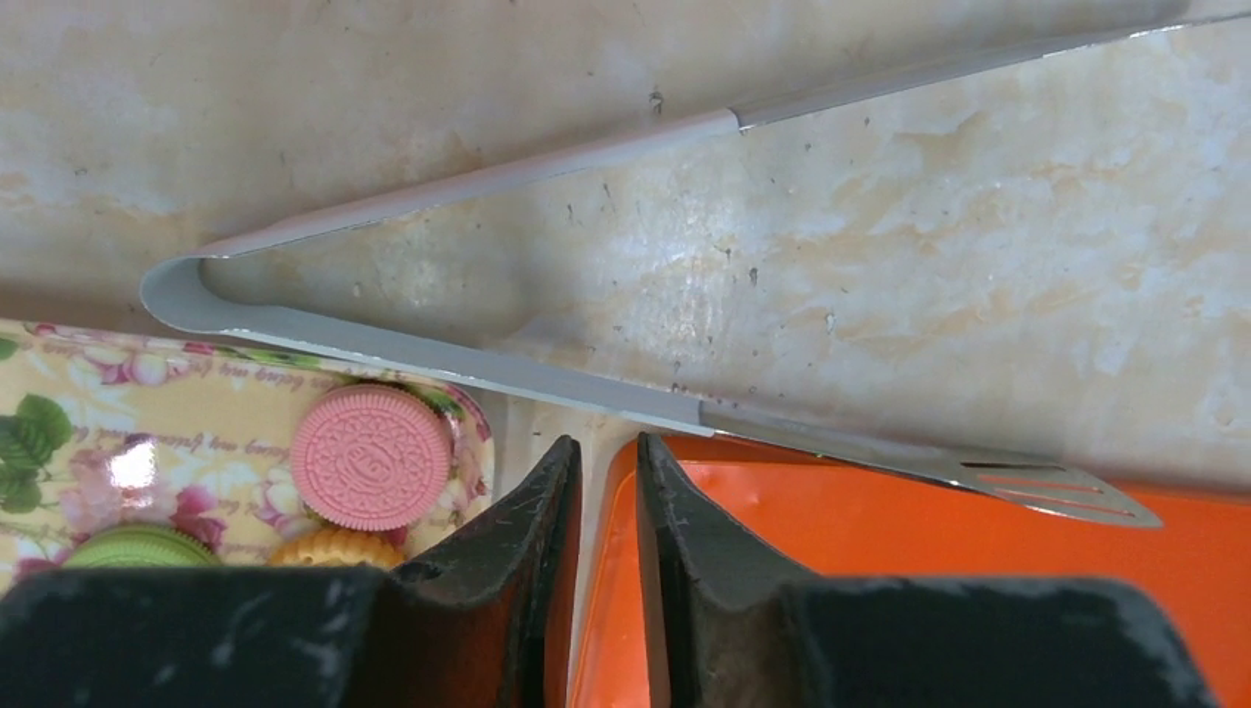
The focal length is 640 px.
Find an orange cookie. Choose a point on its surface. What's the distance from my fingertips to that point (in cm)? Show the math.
Where the fingertips would meet: at (609, 446), depth ≈ 14.9 cm
Orange cookie: at (332, 546), depth ≈ 18.8 cm
Ahead = object depth - fingertip depth = 18.8 - 14.9 = 3.9 cm
Right of the fingertips ≈ -8.3 cm
Down from the fingertips ≈ 3.6 cm
Distance = sqrt(ahead^2 + right^2 + down^2) = sqrt(3.9^2 + (-8.3)^2 + 3.6^2) = 9.9 cm
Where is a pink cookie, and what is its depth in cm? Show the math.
Position in the image: (371, 449)
Opposite edges: (295, 439), (445, 476)
Size in pixels = sqrt((445 - 295)^2 + (476 - 439)^2) = 154 px
Real size ≈ 4.3 cm
Depth = focal length * real size / size in pixels = 640 * 4.3 / 154 = 17.9 cm
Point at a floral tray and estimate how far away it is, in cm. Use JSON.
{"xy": [106, 391], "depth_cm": 17.3}
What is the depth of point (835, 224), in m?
0.189
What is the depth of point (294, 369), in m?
0.178
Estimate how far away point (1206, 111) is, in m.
0.192
